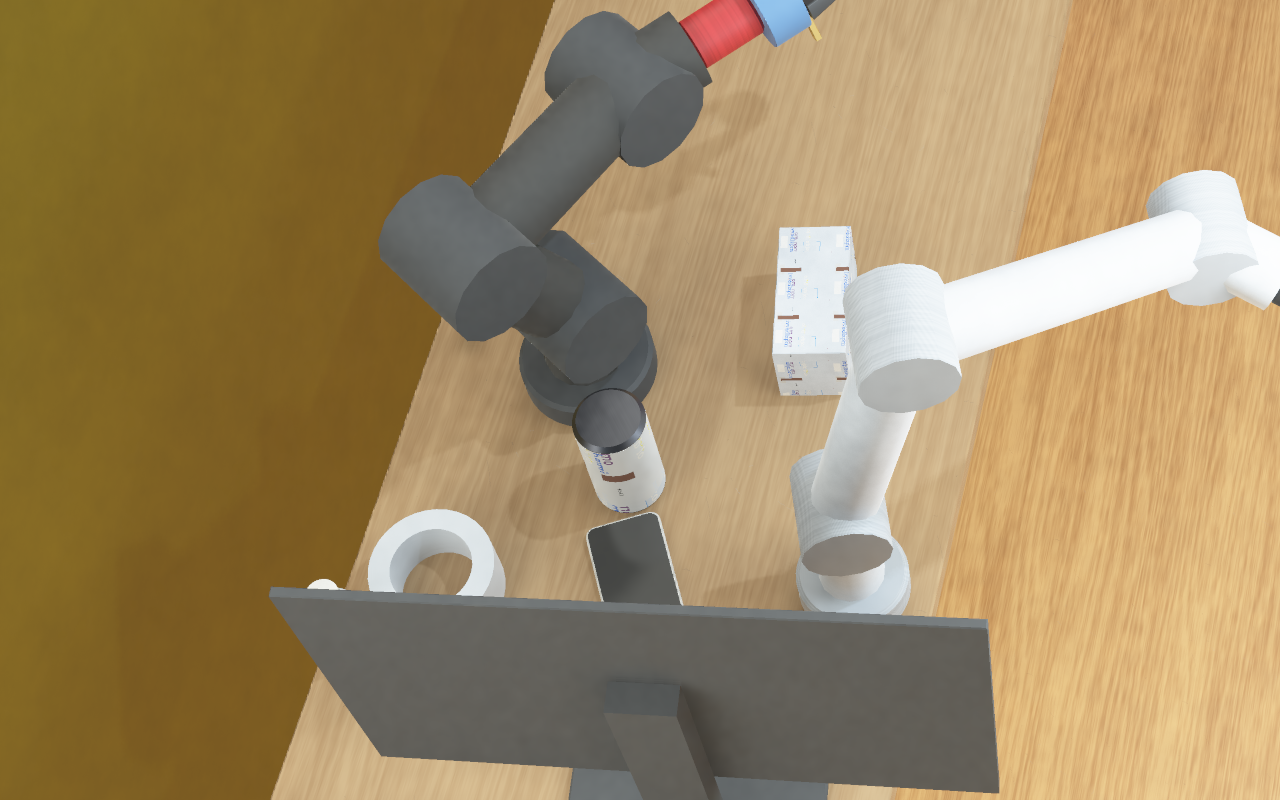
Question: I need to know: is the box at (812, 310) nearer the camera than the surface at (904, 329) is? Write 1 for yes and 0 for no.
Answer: 0

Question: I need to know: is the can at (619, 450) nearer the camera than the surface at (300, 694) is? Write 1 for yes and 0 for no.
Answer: 1

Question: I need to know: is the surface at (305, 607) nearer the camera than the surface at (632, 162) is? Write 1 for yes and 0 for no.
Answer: 1

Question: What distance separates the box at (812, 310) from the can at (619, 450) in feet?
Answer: About 0.8 feet.

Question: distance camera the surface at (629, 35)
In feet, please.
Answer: About 6.6 feet.

